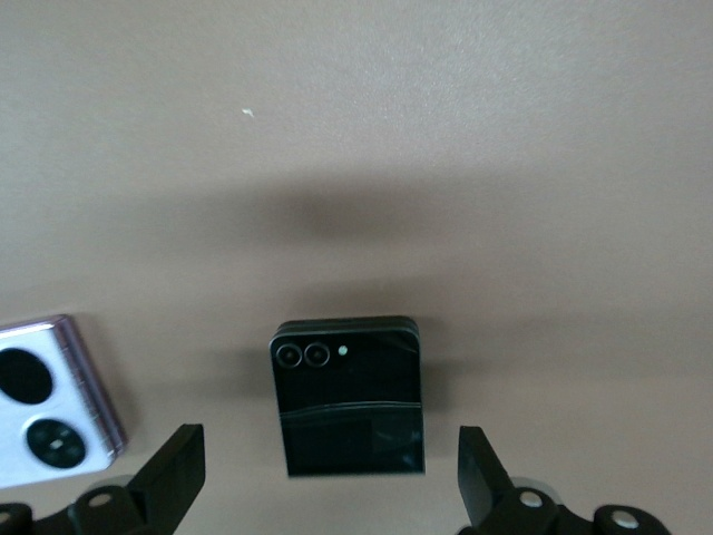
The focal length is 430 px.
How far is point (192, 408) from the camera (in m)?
0.231
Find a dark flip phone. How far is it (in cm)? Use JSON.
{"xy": [349, 396], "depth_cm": 20.7}
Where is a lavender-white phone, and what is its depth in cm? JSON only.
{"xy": [51, 400], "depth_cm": 21.5}
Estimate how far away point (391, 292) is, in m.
0.208
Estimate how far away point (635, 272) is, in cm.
19.9
